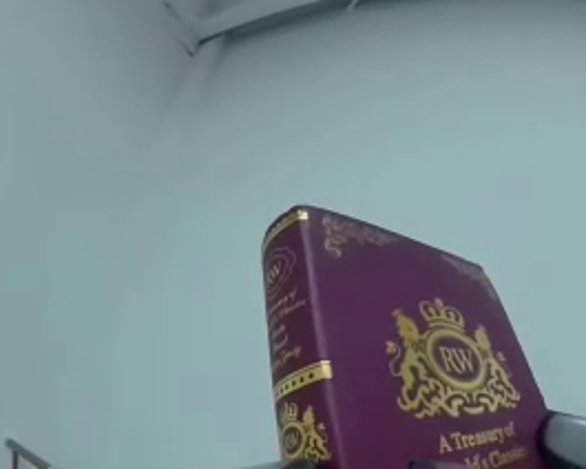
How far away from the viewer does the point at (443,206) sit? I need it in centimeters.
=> 85.1 cm
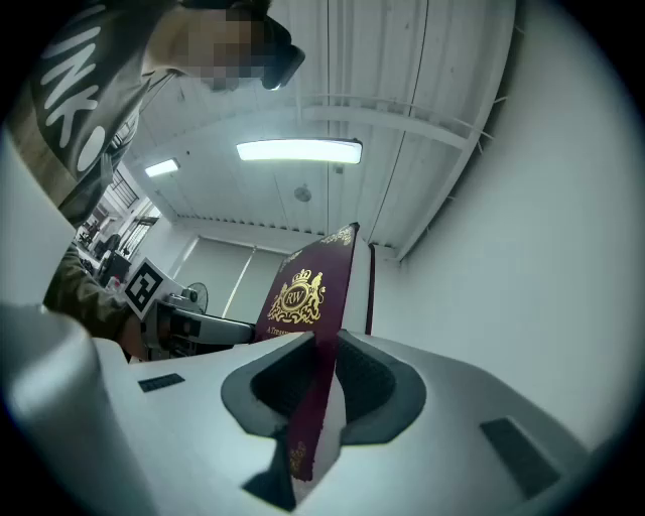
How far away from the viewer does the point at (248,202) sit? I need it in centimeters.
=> 229.9 cm
